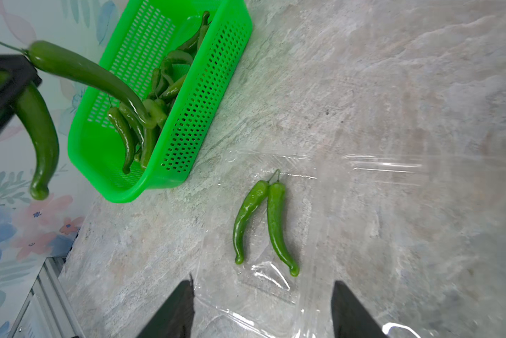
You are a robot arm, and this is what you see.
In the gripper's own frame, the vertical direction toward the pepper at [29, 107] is up.
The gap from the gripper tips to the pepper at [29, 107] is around 21.5 cm.
